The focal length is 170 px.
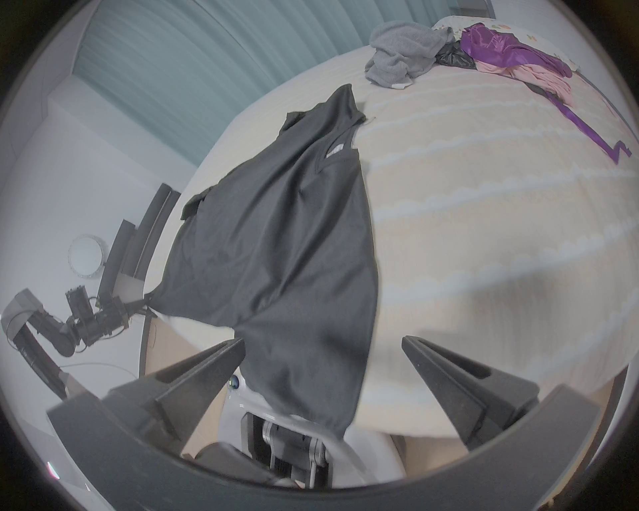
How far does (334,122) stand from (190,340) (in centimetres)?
46.3

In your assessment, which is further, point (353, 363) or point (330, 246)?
point (330, 246)

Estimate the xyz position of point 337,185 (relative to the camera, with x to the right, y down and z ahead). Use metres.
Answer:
(0.022, -0.081, 0.190)

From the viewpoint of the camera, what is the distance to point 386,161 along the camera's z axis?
178 millimetres

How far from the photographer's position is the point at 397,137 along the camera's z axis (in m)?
0.184

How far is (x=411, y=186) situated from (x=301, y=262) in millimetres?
136

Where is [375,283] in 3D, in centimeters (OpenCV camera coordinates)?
(4.5, 2.3, 13.4)

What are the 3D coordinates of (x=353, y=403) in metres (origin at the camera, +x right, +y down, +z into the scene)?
(0.027, 0.115, 0.108)

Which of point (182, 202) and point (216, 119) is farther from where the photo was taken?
point (216, 119)

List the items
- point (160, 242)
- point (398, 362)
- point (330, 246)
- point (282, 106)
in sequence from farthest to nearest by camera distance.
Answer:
point (160, 242) → point (282, 106) → point (330, 246) → point (398, 362)

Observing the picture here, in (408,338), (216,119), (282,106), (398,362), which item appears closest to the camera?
(408,338)

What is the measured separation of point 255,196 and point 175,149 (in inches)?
102.40

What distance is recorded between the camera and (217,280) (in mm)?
246

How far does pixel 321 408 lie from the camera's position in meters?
0.119

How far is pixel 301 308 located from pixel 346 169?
0.163 metres

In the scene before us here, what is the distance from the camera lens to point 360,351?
11.8 centimetres

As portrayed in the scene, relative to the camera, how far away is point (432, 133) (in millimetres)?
160

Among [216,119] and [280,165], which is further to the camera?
[216,119]

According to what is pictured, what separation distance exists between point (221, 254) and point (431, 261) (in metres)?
0.292

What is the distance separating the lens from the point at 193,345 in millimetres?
242

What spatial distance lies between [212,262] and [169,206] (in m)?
2.306

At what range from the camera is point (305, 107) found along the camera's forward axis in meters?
0.367

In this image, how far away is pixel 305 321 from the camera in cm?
14.8
